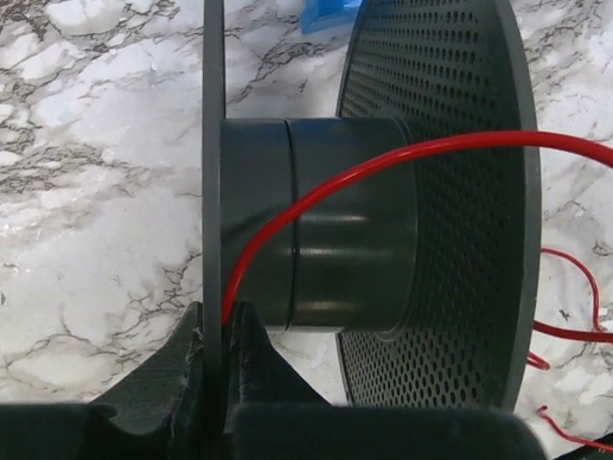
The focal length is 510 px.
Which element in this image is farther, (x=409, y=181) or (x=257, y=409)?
(x=409, y=181)

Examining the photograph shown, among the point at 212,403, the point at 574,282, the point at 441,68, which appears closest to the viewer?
the point at 212,403

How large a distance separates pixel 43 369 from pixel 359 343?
0.190 m

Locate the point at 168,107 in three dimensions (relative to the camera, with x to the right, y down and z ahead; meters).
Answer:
(-0.077, -0.068, 0.280)

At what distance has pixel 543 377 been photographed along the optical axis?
34.8 centimetres

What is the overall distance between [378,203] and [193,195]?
152 millimetres

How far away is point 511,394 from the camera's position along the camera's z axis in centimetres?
11.5

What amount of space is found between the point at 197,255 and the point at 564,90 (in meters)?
0.243

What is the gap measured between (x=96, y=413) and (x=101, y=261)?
0.266 meters

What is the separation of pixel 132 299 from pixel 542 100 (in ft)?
0.892

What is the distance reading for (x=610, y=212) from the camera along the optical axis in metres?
0.346

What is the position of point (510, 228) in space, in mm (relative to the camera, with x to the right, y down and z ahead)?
(45, 0, 119)

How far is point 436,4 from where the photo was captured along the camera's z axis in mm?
155

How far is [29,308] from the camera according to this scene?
273mm

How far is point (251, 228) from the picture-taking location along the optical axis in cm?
15.3

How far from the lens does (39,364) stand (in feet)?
0.910

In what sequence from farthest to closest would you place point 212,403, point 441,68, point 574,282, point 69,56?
point 574,282, point 69,56, point 441,68, point 212,403

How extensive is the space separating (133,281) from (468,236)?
8.15 inches

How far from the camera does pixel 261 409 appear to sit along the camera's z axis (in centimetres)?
3.4

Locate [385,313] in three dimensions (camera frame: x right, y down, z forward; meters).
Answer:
(0.026, 0.028, 0.172)

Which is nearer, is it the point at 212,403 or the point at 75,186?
the point at 212,403

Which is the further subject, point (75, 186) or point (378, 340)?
point (75, 186)

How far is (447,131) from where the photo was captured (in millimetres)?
148
